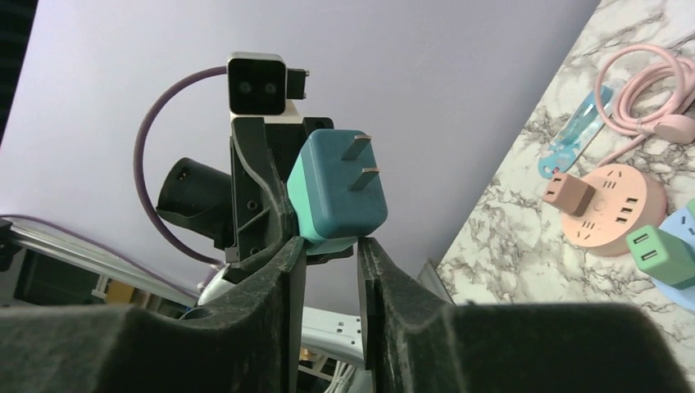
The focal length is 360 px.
(1) If you're looking at the plug in the image and want to look at the pink round hub next, which way do you shift your gaze, left or right?
[a] left
[b] right
Solution: [b]
(2) If I tell someone to run a cable straight from the camera to one object, which needs less cable, the plug or the pink round hub?
[a] the pink round hub
[b] the plug
Solution: [b]
(3) Ignoring the half of the frame that the pink round hub is in, which half remains to look at, left or right?
[a] right
[b] left
Solution: [b]
(4) If the plug and the pink round hub were lined up directly in front of the lens without changing how far each is from it, which would be at least partly hidden, the plug or the pink round hub?
[a] the plug
[b] the pink round hub
Solution: [b]
